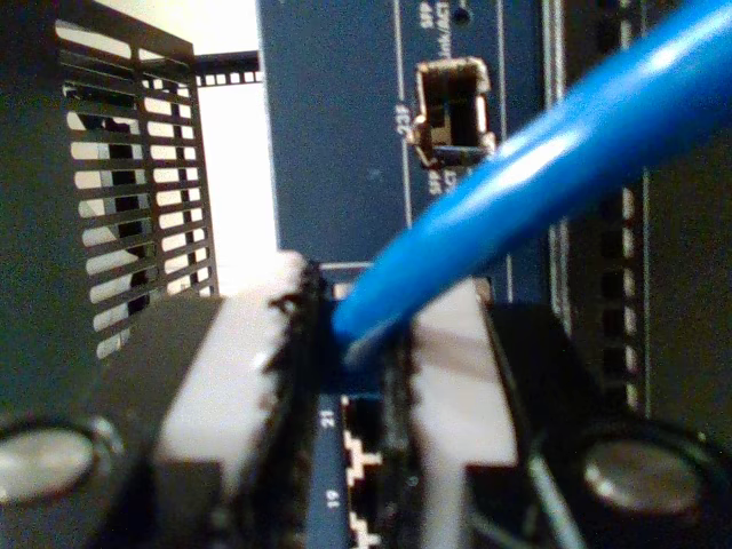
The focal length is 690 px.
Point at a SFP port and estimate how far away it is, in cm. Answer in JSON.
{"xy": [451, 134], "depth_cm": 11.8}
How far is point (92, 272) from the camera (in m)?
0.367
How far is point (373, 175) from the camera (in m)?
0.118
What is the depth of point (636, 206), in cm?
10.3
